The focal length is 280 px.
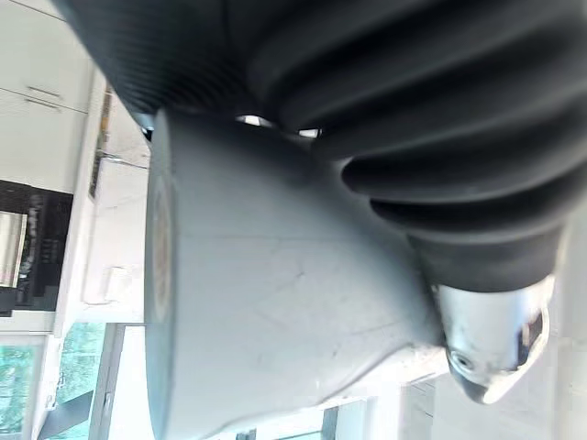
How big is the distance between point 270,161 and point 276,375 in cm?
4.9

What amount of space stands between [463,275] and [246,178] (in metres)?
0.058

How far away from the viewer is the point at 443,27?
4.2 cm

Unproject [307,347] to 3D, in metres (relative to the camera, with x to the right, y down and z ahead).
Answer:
(0.001, 0.028, 0.064)

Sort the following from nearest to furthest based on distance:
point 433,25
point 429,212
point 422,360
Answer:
point 433,25 < point 429,212 < point 422,360

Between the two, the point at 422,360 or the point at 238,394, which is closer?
the point at 238,394

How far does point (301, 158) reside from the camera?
7.2 centimetres

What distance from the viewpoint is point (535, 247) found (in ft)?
0.198

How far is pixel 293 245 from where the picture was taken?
0.064 meters

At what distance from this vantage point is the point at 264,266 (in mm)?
61

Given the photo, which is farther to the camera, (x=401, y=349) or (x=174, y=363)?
(x=401, y=349)

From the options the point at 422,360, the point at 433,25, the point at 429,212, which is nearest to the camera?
the point at 433,25

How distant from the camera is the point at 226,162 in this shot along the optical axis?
0.064 meters

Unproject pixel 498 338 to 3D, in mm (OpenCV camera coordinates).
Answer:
(54, 30, 76)

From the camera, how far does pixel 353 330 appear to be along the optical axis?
0.070 m

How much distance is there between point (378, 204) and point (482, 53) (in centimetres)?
3.6

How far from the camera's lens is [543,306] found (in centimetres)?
7.3

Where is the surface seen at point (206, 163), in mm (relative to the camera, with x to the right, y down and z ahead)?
(-21, -15, 62)

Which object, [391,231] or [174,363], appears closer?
[174,363]

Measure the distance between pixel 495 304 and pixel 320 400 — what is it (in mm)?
50

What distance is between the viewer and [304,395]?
0.064 m

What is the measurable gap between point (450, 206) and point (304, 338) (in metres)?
0.044

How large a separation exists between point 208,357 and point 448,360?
76mm
